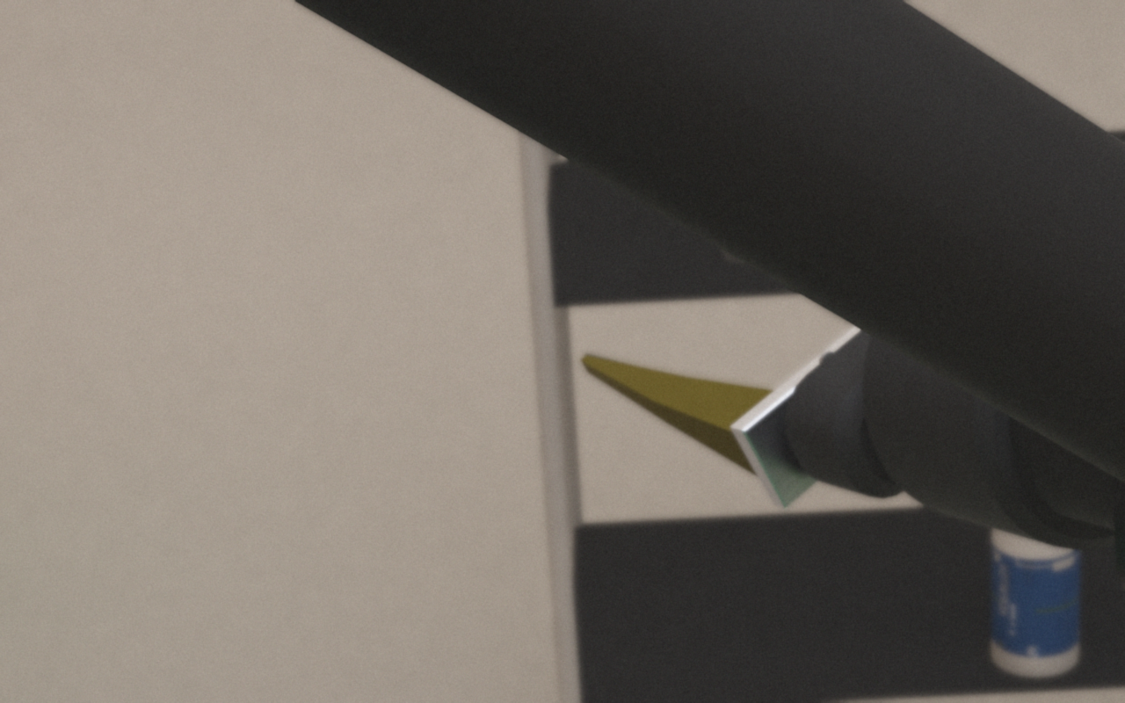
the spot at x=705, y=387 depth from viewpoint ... 0.63 m.
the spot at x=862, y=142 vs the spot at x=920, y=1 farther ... The spot at x=920, y=1.
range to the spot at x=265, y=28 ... 4.72 m.
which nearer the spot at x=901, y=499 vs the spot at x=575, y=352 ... The spot at x=901, y=499.
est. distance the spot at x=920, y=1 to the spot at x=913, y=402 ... 4.16 m.
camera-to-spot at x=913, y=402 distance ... 0.55 m.
